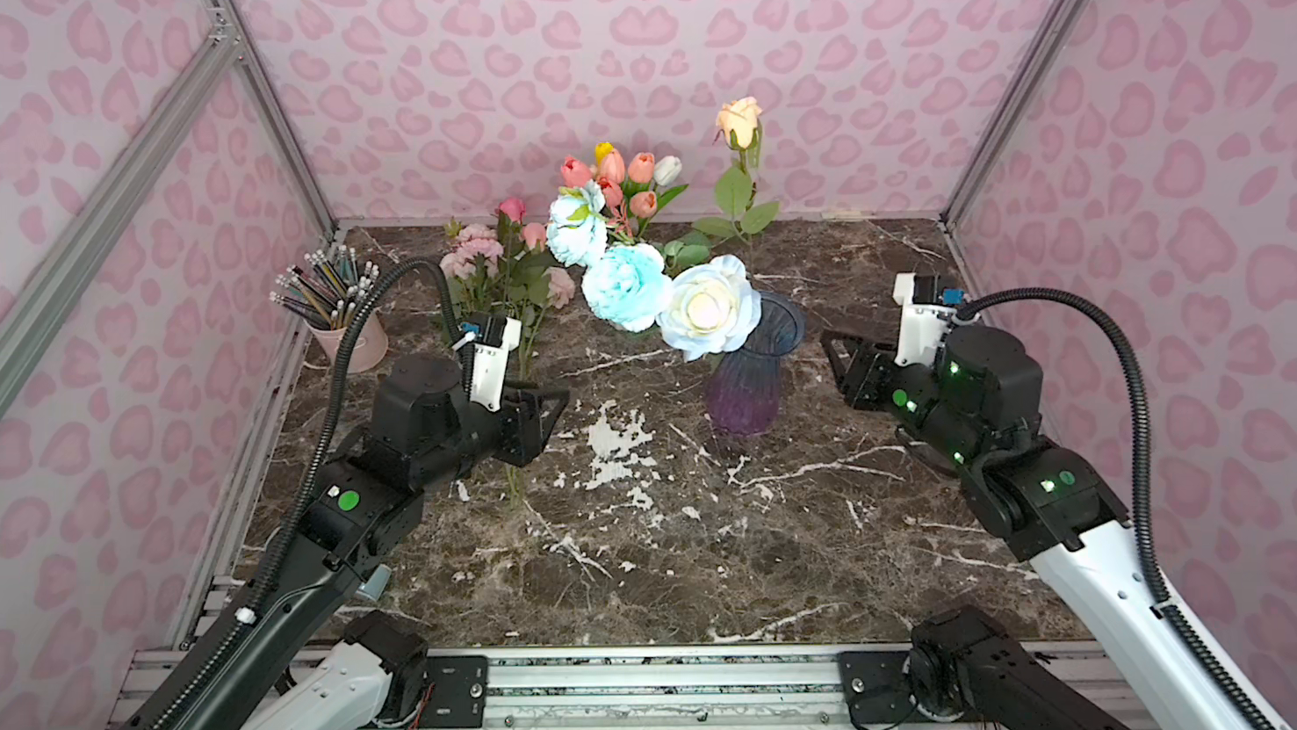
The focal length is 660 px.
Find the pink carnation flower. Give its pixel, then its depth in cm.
(479, 240), 107.9 cm
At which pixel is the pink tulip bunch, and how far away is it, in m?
(634, 191), 0.833 m
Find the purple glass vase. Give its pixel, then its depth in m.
(747, 414), 0.957 m
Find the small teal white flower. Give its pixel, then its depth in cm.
(577, 227), 52.4 cm
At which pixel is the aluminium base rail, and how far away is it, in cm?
(440, 709), 74.0 cm
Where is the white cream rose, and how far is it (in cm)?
(709, 310), 55.3 cm
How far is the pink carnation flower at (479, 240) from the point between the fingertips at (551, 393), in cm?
42.6
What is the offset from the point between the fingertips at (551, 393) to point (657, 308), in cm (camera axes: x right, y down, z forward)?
10.4, -10.1, -15.8
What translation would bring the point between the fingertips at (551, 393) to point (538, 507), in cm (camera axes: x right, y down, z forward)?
-3.2, 18.5, 16.7
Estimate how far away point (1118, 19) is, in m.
0.876
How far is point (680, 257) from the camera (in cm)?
60.7
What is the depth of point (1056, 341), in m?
1.014
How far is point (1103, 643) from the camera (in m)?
0.466
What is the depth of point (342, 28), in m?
0.980
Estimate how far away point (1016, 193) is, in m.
1.097
